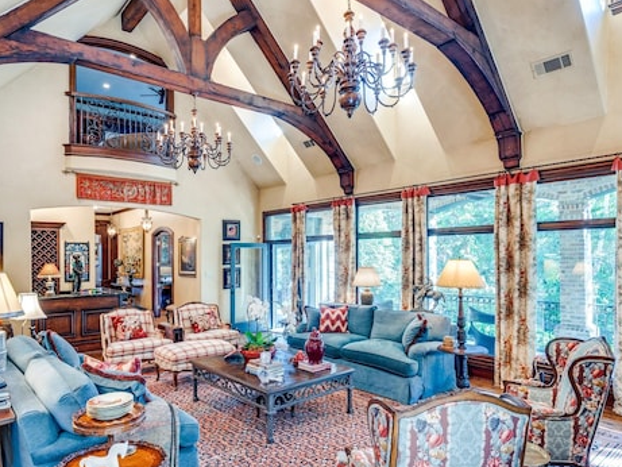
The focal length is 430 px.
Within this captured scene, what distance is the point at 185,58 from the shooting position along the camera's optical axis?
4.95 m

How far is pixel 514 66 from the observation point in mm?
5295

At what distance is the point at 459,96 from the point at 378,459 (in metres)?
5.12

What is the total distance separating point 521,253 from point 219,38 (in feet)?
15.6

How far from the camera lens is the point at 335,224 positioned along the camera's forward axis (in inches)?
315

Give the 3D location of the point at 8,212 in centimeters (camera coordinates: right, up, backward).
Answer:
(-459, 32, -609)

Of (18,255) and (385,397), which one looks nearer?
(385,397)

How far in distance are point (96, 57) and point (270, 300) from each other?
634 cm

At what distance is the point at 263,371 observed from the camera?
4101 millimetres

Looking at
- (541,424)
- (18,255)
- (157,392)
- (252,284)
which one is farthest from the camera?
(252,284)

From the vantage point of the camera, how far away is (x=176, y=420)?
2920 millimetres

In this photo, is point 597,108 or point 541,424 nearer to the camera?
point 541,424

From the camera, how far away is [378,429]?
2062mm

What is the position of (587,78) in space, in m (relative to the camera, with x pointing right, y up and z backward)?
(3.01, 1.70, -4.99)

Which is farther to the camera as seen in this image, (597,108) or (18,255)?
(18,255)

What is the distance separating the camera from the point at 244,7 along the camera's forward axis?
6.17 metres

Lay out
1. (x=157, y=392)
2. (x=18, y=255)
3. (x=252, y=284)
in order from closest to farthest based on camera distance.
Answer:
1. (x=157, y=392)
2. (x=18, y=255)
3. (x=252, y=284)

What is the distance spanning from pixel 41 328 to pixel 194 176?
3.86 m

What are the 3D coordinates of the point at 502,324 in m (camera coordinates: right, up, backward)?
(2.46, -1.18, -5.81)

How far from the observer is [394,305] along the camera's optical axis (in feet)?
23.9

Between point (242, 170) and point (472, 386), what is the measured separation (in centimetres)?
614

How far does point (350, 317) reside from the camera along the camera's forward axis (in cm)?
639

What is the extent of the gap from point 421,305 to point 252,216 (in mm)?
4517
